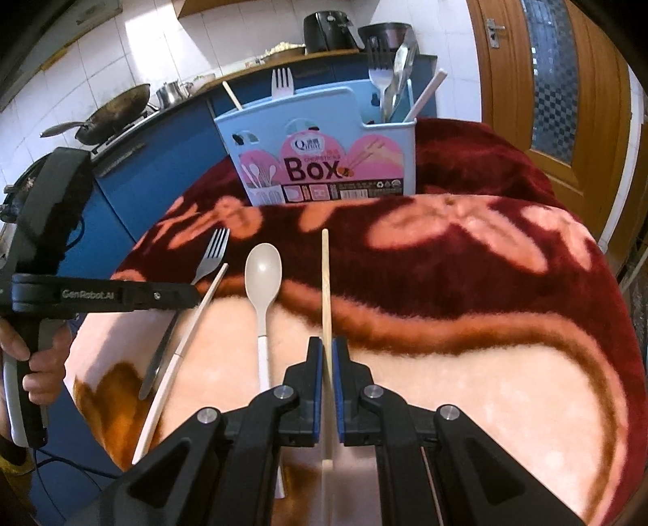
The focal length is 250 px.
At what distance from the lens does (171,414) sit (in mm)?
118

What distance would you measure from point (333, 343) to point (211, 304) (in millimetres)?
110

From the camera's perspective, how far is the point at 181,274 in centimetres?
21.2

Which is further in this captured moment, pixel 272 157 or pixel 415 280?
pixel 272 157

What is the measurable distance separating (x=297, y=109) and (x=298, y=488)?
25.2 cm

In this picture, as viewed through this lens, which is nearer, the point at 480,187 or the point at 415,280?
the point at 415,280

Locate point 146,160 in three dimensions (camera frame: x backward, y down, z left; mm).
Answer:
(-480, -324, 477)

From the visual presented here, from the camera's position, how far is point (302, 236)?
200 millimetres

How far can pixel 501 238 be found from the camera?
14.9cm

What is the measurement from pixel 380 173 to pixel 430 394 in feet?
0.603

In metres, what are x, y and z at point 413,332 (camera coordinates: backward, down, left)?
(-0.123, 0.027, -0.047)

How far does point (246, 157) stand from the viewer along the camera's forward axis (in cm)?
22.0

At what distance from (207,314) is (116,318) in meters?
0.143

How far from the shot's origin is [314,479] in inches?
3.37

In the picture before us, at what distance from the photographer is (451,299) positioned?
13.0cm

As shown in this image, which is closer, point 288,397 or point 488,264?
point 288,397

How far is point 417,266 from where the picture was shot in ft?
0.499
